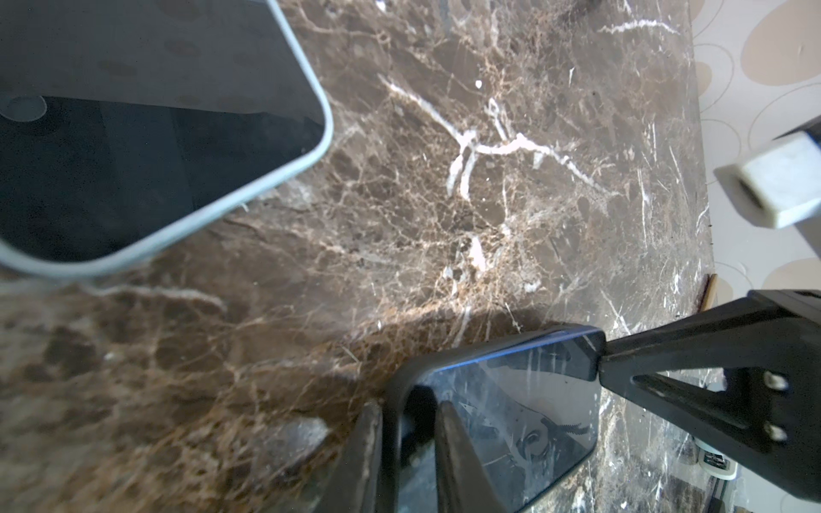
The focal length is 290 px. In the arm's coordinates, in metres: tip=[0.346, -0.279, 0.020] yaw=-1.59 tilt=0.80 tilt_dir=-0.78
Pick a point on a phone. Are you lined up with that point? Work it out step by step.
Phone: pixel (163, 102)
Spot straight below the gripper: (404, 422)
Error right in the picture ≈ -0.065 m
Error up in the picture ≈ 0.080 m
Picture right, in the arm's axes = (cos(yaw), sin(yaw)) = (cos(-1.59), sin(-1.59)) = (-0.019, -1.000)
Picture up, in the arm's axes = (-sin(yaw), cos(yaw)) = (1.000, -0.019)
Move = error right × picture right + error up × picture up = -0.065 × (-0.019, -1.000) + 0.080 × (1.000, -0.019) = (0.081, 0.063) m
Goal = tip + move = (0.346, -0.279) + (0.081, 0.063) = (0.427, -0.216) m
Distance to move = √(0.081² + 0.063²) = 0.103 m
Lined up (within 0.02 m)? 0.103 ≥ 0.02, so no
